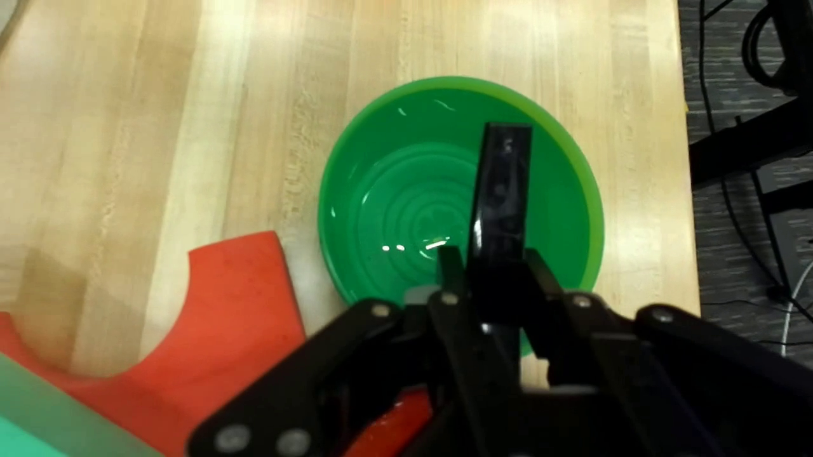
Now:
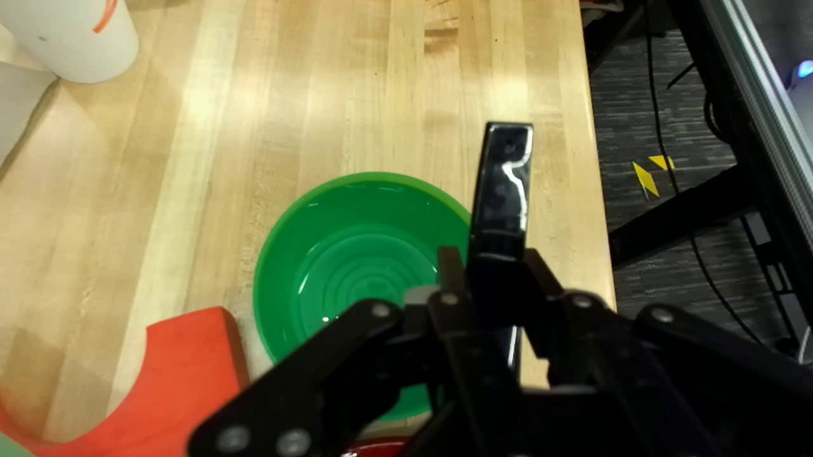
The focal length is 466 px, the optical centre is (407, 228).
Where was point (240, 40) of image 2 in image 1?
out of view
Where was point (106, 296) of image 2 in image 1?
[130, 214]
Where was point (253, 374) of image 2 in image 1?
[302, 308]
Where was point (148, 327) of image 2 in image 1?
[190, 252]
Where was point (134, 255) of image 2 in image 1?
[160, 168]
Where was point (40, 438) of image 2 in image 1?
[66, 371]
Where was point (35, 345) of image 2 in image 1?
[50, 268]
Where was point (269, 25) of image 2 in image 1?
out of view
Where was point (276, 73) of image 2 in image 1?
out of view
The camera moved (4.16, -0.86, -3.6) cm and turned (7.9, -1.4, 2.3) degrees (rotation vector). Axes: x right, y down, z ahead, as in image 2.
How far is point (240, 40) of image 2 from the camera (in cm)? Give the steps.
Match in image 1: out of view, so can't triangulate
Estimated depth ≈ 32.8 cm
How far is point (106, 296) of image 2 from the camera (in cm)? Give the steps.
Match in image 1: (130, 214)
Lens distortion: small
With the camera's turn undone = (130, 214) rotated by (-7.9, 1.4, -2.3) degrees = (144, 289)
Parallax in x = 144 − 106 = 38 px
Pixels from centre = 144 − 407 = -263 px
Depth = (focal length × move right − pixels from centre × move ahead) ÷ parallax = (466 × 4.16 − (-263) × (-3.6)) ÷ 38 = (1938.56 − 946.8) ÷ 38 = 991.76 ÷ 38 = 26.1 cm
